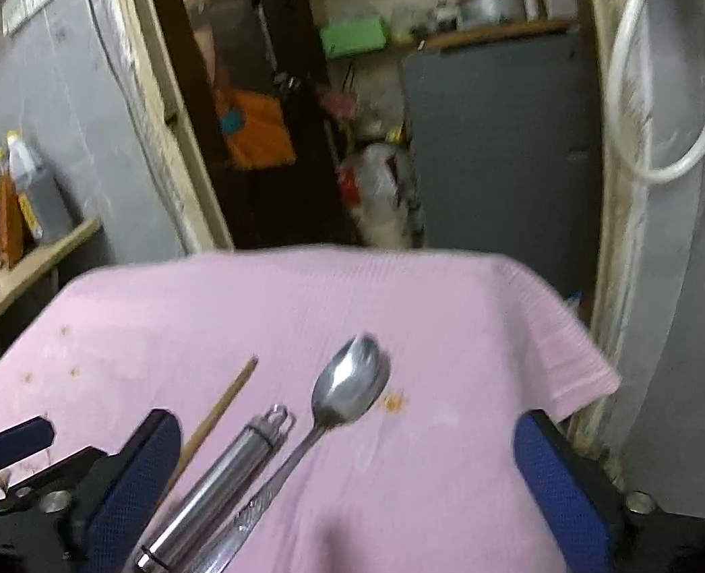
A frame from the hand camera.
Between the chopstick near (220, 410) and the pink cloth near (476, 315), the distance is 16.5 centimetres.
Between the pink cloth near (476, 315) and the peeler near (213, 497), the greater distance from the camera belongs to the pink cloth.
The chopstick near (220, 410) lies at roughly 22.6 centimetres from the camera.
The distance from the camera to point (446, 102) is 80.3 centimetres.
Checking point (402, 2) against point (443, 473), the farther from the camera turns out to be point (402, 2).
